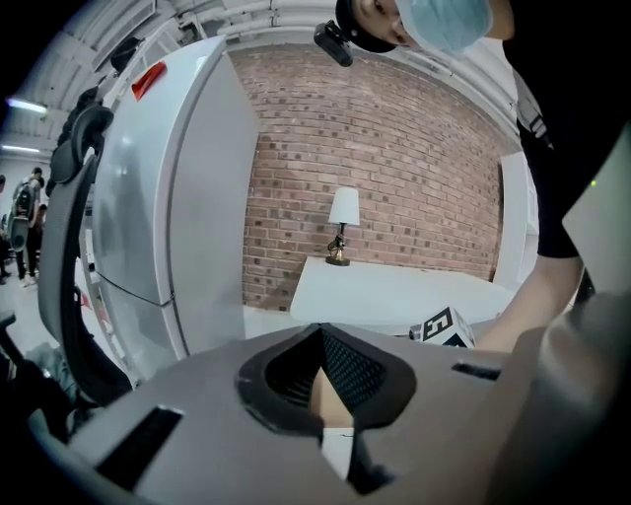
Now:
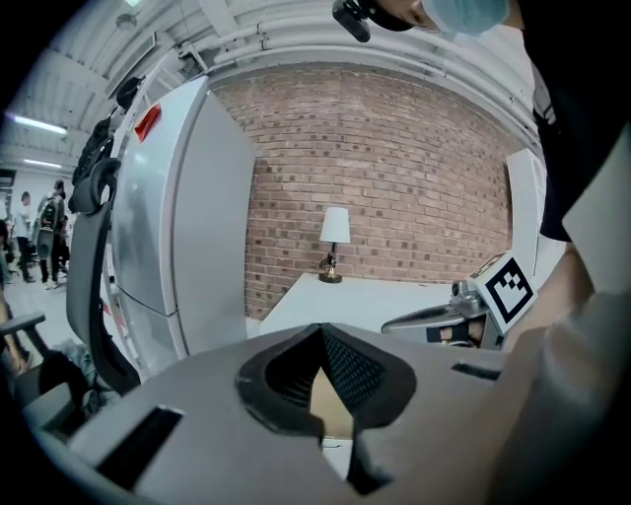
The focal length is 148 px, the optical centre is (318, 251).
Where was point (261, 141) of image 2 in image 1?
[265, 116]
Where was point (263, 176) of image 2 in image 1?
[266, 152]
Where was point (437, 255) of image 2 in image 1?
[436, 243]
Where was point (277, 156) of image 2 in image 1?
[282, 132]
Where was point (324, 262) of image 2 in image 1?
[332, 245]
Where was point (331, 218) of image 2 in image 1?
[341, 199]
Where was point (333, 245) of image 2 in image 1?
[342, 226]
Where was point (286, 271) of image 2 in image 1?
[288, 255]
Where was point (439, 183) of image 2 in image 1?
[440, 175]
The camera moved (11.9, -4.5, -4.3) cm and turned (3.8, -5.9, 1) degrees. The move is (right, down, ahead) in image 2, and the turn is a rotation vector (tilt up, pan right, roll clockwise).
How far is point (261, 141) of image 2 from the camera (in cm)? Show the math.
Match in image 1: (265, 116)
Lens distortion: too large to triangulate
Depth by eye ≈ 86.0 cm
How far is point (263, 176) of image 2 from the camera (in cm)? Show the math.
Match in image 1: (266, 152)
Lens distortion: too large to triangulate
Depth by eye ≈ 88.4 cm
